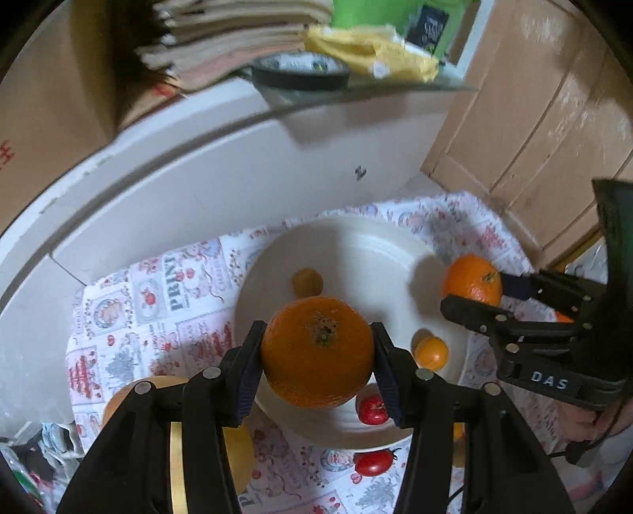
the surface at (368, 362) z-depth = 92 millimeters
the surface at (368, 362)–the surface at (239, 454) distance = 84 millimeters
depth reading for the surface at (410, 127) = 447 millimeters
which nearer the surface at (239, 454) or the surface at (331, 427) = the surface at (239, 454)
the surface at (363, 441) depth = 137 millimeters
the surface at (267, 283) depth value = 191 millimeters
